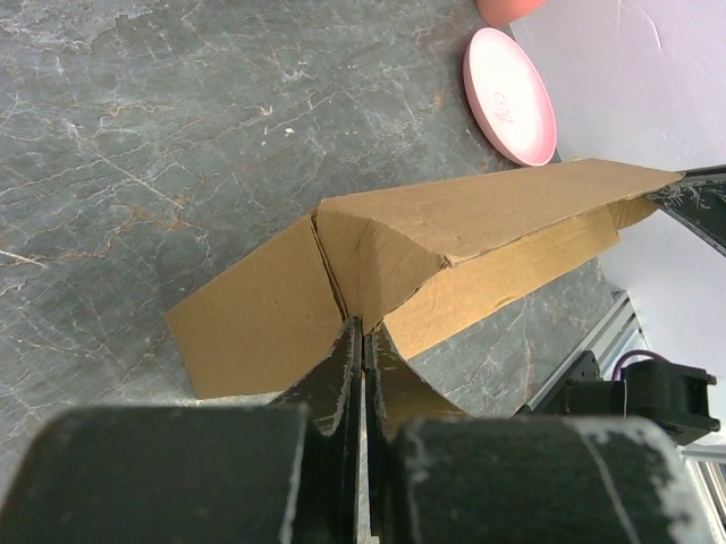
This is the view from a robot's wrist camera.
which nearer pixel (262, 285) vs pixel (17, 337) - pixel (262, 285)
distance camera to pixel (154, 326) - 11.0 inches
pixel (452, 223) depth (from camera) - 6.0 inches
